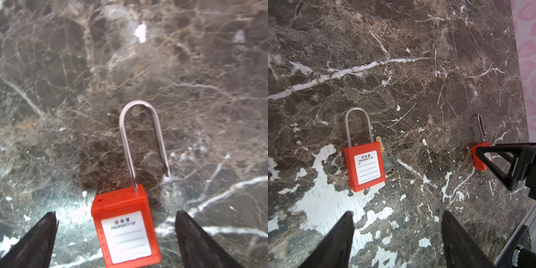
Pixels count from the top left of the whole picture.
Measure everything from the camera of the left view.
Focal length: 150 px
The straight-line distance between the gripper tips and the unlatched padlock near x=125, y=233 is 0.015 meters.
